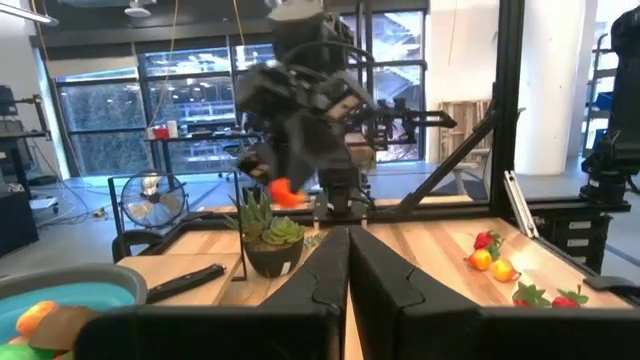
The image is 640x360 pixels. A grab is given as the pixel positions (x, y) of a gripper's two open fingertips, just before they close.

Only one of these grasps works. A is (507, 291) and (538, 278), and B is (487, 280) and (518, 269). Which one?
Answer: B

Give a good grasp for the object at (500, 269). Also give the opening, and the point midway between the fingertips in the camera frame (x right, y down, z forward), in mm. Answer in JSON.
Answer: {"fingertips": [[485, 271], [524, 278]], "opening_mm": 51, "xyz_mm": [274, 138, 484]}

